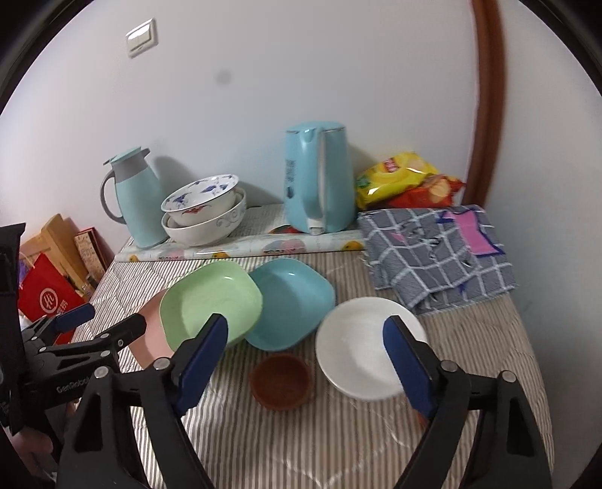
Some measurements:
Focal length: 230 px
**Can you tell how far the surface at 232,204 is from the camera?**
It's about 45.7 centimeters away.

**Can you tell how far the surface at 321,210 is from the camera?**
It's about 38.0 centimeters away.

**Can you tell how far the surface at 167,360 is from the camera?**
It's about 7.1 centimeters away.

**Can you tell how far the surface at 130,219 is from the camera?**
It's about 43.2 centimeters away.

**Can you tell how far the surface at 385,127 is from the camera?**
It's about 44.9 centimeters away.

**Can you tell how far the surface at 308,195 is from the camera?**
It's about 33.7 centimeters away.

